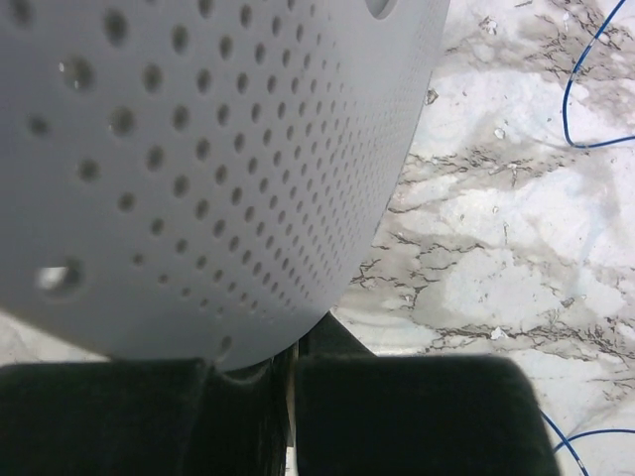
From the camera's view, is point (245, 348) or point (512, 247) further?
point (512, 247)

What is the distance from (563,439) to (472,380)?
0.859 feet

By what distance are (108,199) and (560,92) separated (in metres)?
0.231

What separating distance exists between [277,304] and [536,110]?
0.630 feet

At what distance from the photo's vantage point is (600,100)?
0.203 meters

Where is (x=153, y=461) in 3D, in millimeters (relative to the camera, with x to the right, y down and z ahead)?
(-12, 16, 28)

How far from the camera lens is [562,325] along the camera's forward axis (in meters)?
0.220

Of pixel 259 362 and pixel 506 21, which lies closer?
pixel 259 362

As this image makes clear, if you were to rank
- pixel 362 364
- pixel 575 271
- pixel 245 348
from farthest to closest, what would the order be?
pixel 575 271 > pixel 245 348 > pixel 362 364

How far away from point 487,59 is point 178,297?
0.204m

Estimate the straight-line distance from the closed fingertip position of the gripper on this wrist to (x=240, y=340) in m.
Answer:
0.081

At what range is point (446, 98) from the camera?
0.197 metres

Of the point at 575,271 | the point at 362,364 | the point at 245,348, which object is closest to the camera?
the point at 362,364

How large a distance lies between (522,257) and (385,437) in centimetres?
21.2

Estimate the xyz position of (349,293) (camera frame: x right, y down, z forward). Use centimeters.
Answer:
(1.6, 2.8, 20.8)

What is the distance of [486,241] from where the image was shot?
209 mm

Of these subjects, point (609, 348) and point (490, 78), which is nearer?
point (490, 78)

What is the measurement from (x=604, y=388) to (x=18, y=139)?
29.1 centimetres

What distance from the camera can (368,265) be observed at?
206 mm

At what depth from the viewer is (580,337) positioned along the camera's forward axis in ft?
0.727

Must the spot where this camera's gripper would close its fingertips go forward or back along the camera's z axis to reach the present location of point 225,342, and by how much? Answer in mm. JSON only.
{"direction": "back", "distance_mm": 83}

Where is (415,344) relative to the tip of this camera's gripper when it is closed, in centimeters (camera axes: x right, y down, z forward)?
(5.8, 3.8, 6.6)

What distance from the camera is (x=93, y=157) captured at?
3.7 cm

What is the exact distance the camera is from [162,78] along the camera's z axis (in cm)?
3.9

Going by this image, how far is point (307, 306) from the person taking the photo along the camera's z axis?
91 millimetres

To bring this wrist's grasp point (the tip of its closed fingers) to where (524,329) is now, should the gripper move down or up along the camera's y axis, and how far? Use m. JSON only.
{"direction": "down", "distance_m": 0.031}

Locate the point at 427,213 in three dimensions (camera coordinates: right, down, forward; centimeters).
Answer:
(5.6, -1.4, 20.5)
